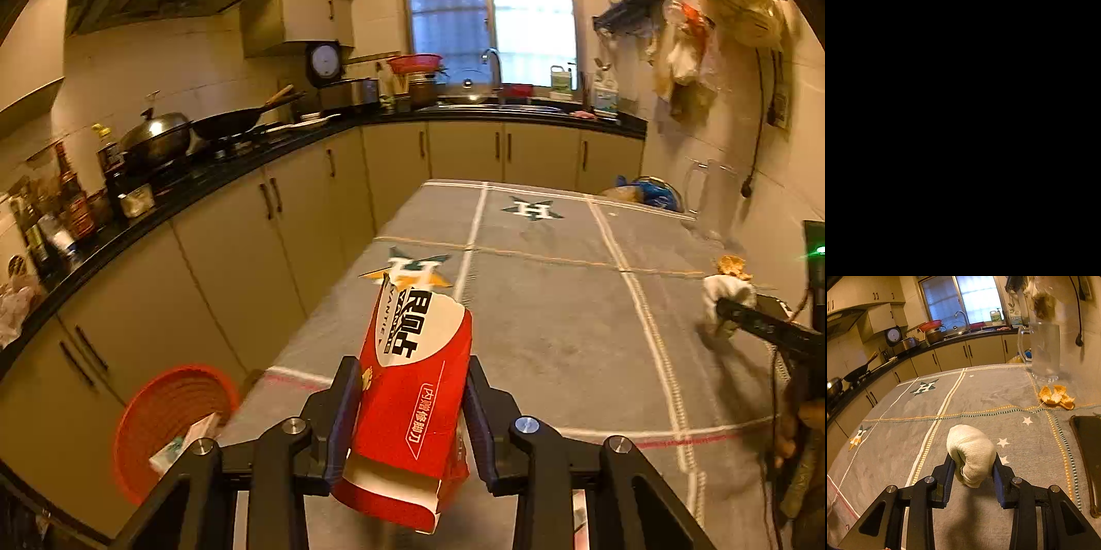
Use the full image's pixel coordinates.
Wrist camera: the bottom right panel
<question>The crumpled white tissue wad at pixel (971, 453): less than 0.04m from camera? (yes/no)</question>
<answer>No.</answer>
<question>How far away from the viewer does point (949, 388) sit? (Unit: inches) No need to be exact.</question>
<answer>It's about 14in away.</answer>
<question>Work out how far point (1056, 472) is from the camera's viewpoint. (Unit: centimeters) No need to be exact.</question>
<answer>I'd estimate 11cm.</answer>
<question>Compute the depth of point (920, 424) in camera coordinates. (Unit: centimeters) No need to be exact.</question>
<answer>25cm, roughly.</answer>
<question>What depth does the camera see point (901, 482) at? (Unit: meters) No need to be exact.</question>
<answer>0.15m, roughly.</answer>
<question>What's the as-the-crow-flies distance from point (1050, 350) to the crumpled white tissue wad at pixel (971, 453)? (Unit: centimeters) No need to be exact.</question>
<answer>I'd say 31cm.</answer>
